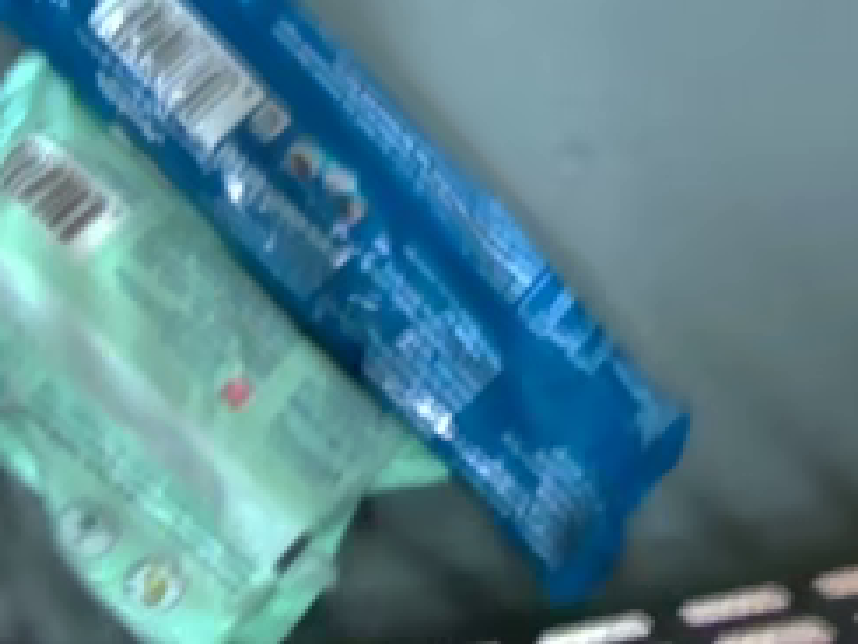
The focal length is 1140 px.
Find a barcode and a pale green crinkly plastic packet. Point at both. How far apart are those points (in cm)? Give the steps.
Barcode: pixel (47, 183), depth ~ 24.7 cm
Pale green crinkly plastic packet: pixel (64, 330), depth ~ 24.2 cm
Offset across the image ~ 3.3 cm
Depth offset = 24.7 - 24.2 = 0.5 cm
Total distance = sqrt(offset across the image**2 + depth offset**2) = sqrt(3.3**2 + 0.5**2) = 3.3 cm
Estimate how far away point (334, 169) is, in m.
0.263
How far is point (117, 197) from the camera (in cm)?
25.2
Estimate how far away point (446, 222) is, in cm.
27.7
